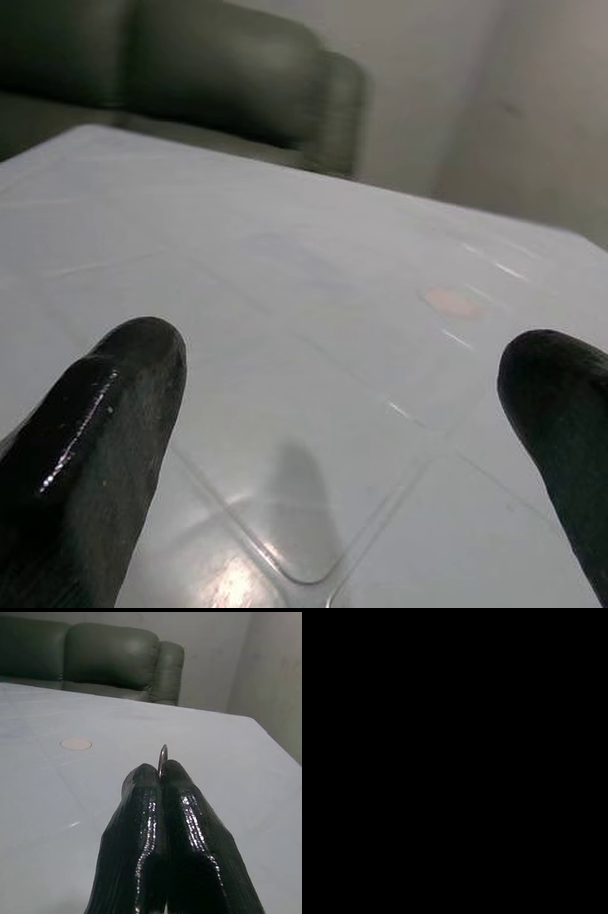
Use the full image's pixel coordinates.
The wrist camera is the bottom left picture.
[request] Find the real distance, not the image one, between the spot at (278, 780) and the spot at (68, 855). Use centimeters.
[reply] It comes to 31.7 centimetres.
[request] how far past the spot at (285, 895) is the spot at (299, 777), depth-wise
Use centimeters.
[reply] The gap is 21.3 centimetres.
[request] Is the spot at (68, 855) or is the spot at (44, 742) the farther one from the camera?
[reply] The more distant is the spot at (44, 742).
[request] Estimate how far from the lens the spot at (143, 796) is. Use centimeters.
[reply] I'd say 6.8 centimetres.
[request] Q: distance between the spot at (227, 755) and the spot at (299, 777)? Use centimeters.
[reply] That's roughly 11.0 centimetres.
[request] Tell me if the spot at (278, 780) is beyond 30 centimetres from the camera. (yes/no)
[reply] Yes
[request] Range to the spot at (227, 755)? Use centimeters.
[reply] It's about 44.8 centimetres away.
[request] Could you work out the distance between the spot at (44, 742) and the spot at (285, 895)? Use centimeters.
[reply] Just about 34.8 centimetres.
